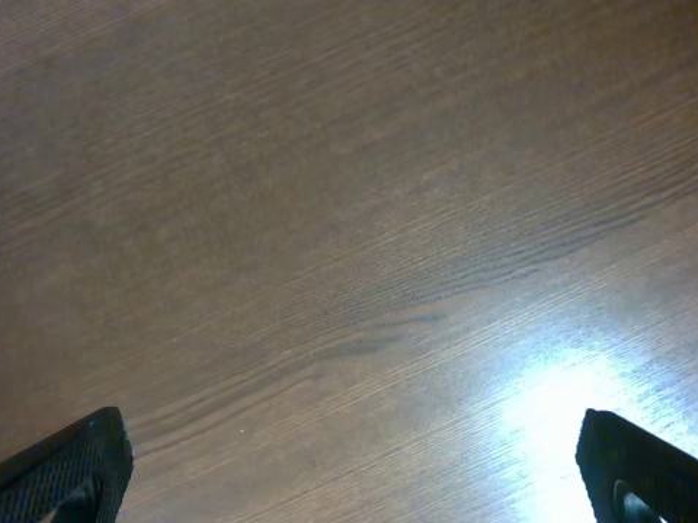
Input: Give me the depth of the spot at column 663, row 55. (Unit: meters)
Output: 0.346
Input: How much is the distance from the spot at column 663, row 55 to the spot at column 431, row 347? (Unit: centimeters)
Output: 28.0
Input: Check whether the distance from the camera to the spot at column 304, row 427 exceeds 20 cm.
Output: yes
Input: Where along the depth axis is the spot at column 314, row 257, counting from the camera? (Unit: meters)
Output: 0.333
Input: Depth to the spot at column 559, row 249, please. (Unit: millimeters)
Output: 345
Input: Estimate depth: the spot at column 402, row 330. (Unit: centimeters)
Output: 33.9
